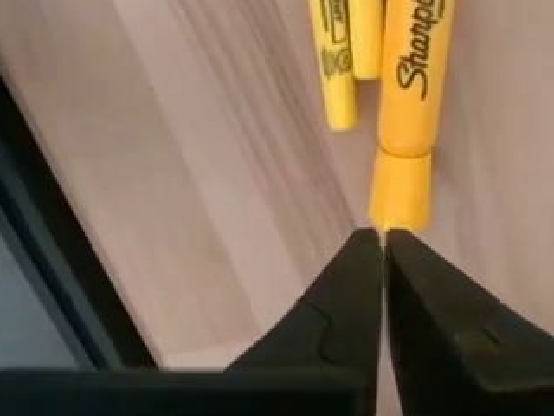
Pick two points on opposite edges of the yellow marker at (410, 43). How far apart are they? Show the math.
Physical span ≈ 1.6 cm
Endpoints: (385, 41), (448, 46)
Span in pixels = √((448 − 385)² + (46 − 41)²) = 63 px
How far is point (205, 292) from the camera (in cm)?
20.2
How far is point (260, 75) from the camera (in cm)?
17.0
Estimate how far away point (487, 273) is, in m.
0.184
